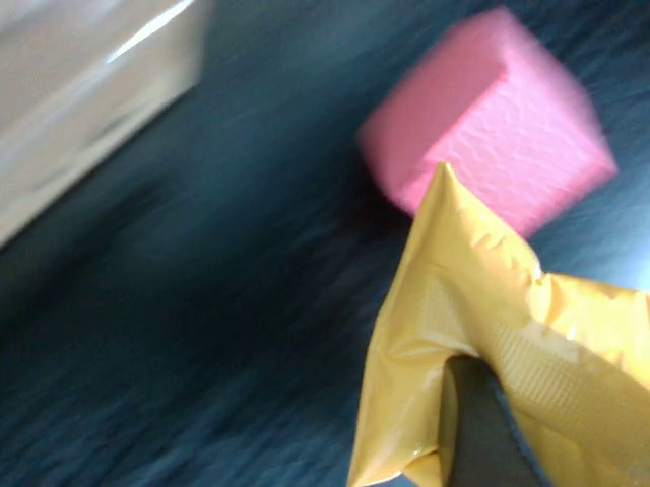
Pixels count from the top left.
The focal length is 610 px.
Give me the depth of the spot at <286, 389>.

Looks like 173 millimetres.

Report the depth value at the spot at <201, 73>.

Around 188 millimetres.

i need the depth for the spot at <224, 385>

About 170 millimetres from the camera.

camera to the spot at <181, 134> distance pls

Roughly 181 millimetres.

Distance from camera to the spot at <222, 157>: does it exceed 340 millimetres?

no

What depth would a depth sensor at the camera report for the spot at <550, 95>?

Looks like 159 millimetres.

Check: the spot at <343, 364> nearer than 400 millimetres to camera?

yes

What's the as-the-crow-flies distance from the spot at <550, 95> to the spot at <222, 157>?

Estimated: 92 millimetres.

